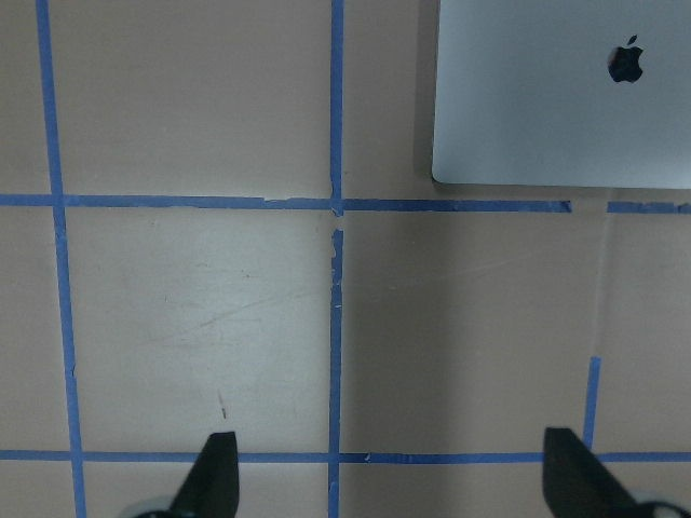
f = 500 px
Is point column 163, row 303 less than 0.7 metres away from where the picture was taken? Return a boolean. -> true
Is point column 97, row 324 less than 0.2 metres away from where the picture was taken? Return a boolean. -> false
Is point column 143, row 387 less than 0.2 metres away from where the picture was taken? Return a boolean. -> false
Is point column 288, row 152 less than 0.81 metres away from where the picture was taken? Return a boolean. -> true
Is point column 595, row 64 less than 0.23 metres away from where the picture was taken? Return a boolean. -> false
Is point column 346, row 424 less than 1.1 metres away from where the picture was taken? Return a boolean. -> true
